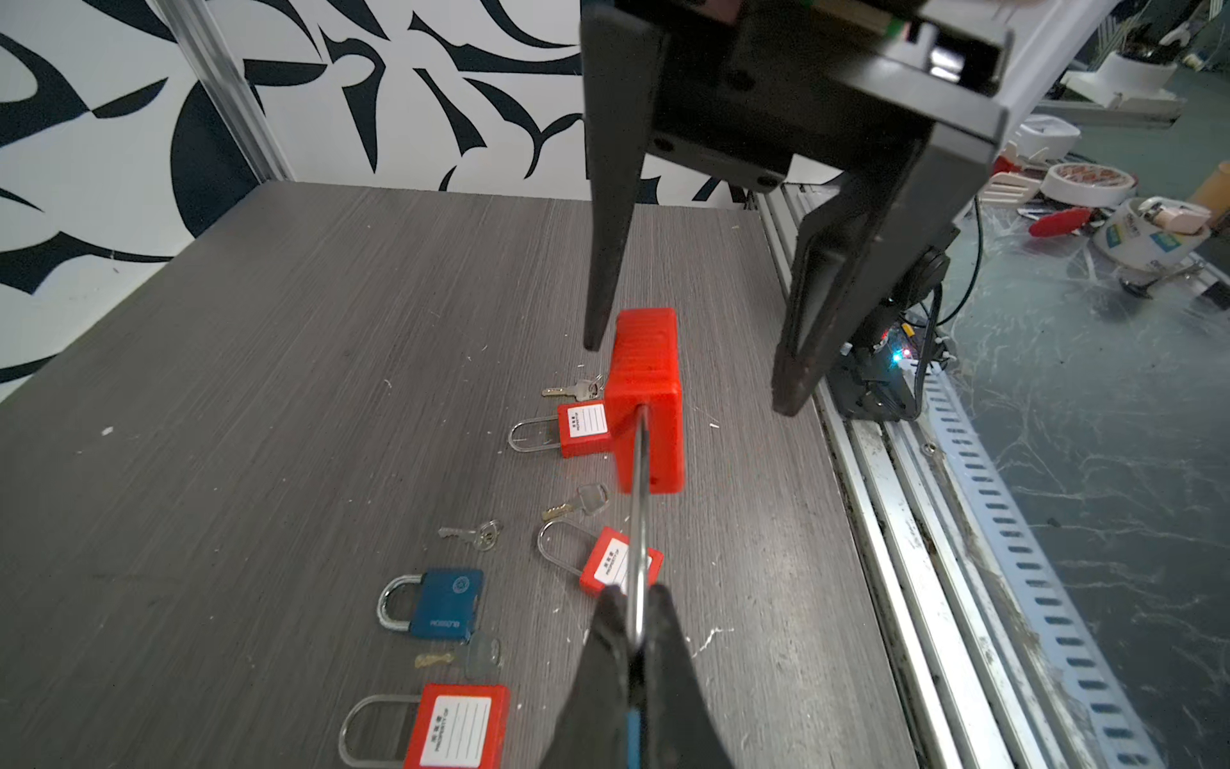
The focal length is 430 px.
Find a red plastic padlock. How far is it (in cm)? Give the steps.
Location: (642, 380)
Opposite edges: (605, 403), (681, 399)
Size in the image = √((681 - 605)² + (403 - 399)²) = 76 px
Physical size ≈ 2.0 cm
Depth = focal length × physical size / size in the image = 430 × 2.0 / 76 = 11.3 cm
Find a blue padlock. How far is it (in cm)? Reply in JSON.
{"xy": [450, 591], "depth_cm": 27.4}
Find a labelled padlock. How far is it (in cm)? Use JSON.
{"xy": [463, 714], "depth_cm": 23.1}
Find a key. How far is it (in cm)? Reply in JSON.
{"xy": [484, 535], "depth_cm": 31.1}
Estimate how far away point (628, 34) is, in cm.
9.6
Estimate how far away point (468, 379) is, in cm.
40.3
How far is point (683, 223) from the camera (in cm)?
59.0
